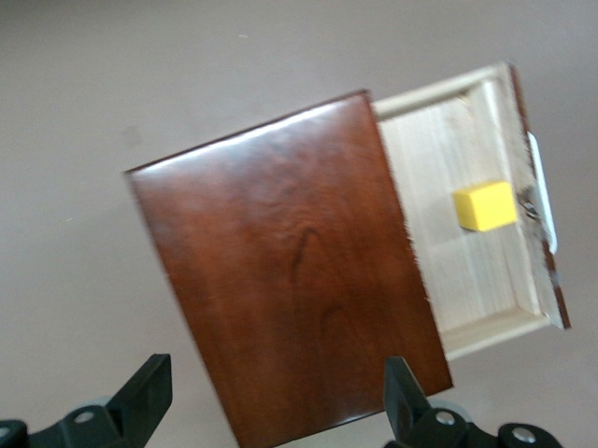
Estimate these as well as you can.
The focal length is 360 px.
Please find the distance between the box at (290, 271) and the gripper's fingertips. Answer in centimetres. 21cm
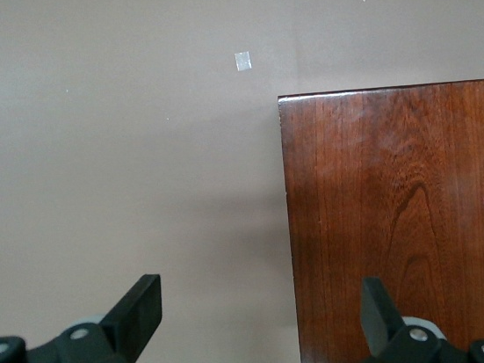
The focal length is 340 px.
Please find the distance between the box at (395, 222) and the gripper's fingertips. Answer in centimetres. 28cm
